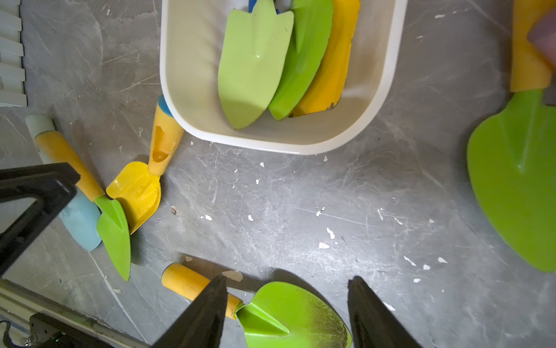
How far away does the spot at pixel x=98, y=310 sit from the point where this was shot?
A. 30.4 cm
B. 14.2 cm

A.

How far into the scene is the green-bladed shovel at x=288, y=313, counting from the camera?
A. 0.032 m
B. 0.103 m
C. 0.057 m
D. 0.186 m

D.

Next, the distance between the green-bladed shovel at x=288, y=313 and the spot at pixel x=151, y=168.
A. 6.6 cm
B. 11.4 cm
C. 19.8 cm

C.

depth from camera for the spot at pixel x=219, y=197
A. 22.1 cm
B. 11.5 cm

A.

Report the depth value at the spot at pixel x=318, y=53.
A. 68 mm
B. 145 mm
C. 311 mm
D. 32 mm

B.

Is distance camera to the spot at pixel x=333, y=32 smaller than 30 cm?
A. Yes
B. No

A.

